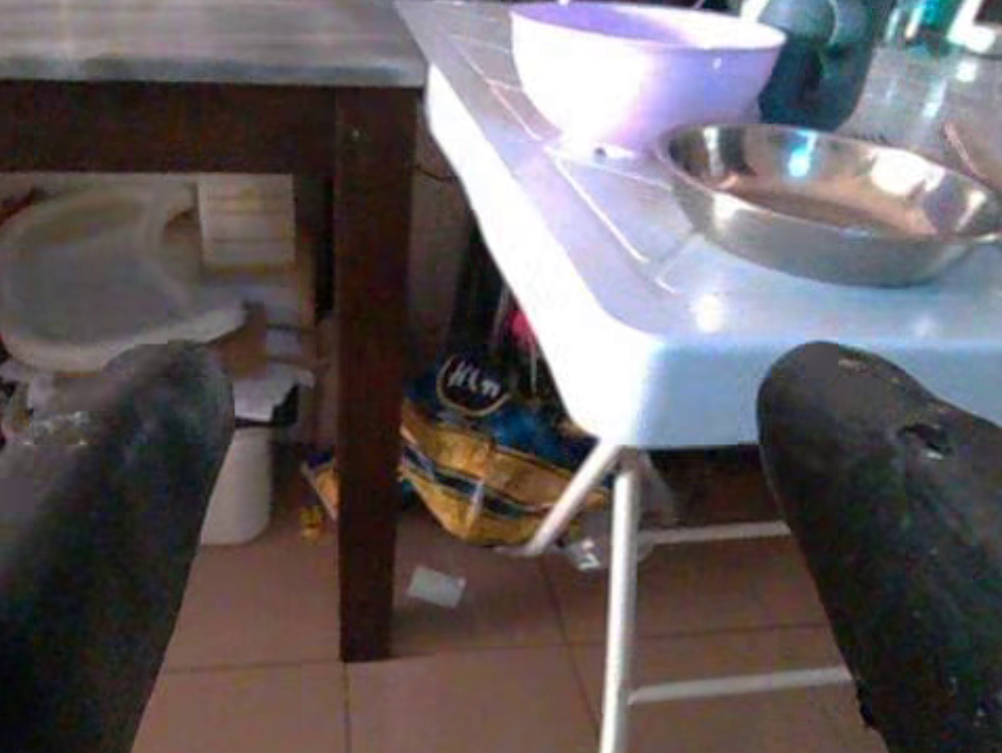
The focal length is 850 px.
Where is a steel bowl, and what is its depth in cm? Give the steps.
Location: (820, 238)
Opposite edges: (673, 173), (986, 242)
Size in the image = sqrt((986 - 673)^2 + (242 - 173)^2) = 321 px
Physical size ≈ 11.3 cm
Depth = focal length * physical size / size in the image = 850 * 11.3 / 321 = 29.9 cm
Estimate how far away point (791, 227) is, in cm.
30.5
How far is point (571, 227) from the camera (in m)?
0.353
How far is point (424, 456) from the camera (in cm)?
105.2
